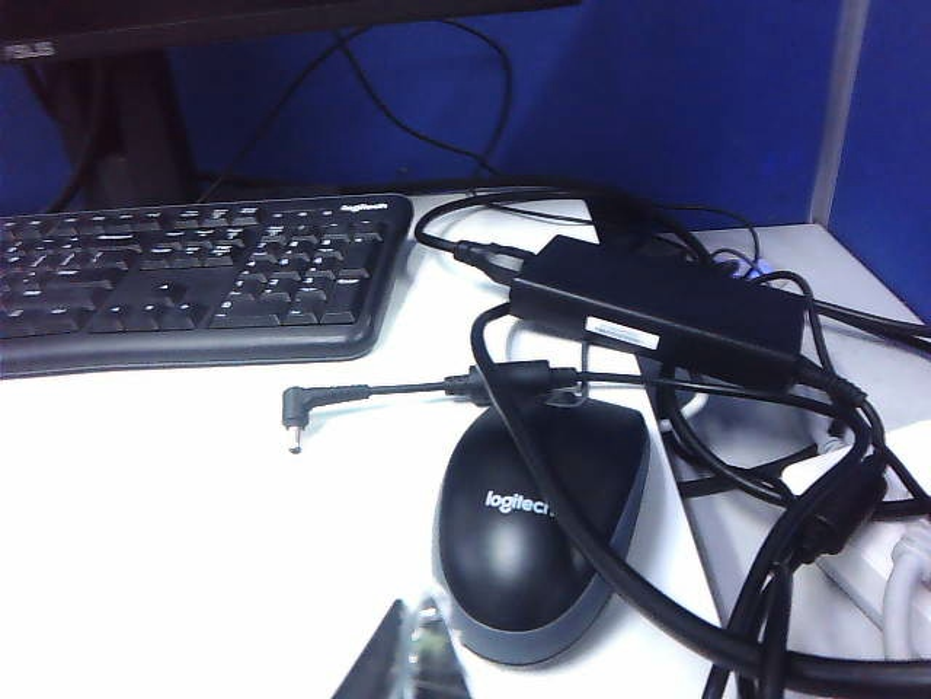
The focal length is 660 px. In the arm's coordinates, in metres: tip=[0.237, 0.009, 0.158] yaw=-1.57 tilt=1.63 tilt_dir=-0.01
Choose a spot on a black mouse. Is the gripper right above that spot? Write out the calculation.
Black mouse: at (540, 533)
Going straight down, the gripper lands: below the image
Offset right in the image ≈ 0.020 m
Offset up in the image ≈ 0.071 m
Image right, in the arm's axes = (cos(yaw), sin(yaw)) = (cos(-1.57), sin(-1.57)) = (0.001, -1.000)
Image up, in the arm's axes = (-sin(yaw), cos(yaw)) = (1.000, 0.001)
Move = offset right × image right + offset up × image up = 0.020 × (0.001, -1.000) + 0.071 × (1.000, 0.001) = (0.071, -0.020) m
Goal = tip + move = (0.237, 0.009) + (0.071, -0.020) = (0.308, -0.011) m
Distance to move = √(0.071² + (-0.020)²) = 0.074 m
Lined up (within 0.02 m)? 0.074 ≥ 0.02, so no
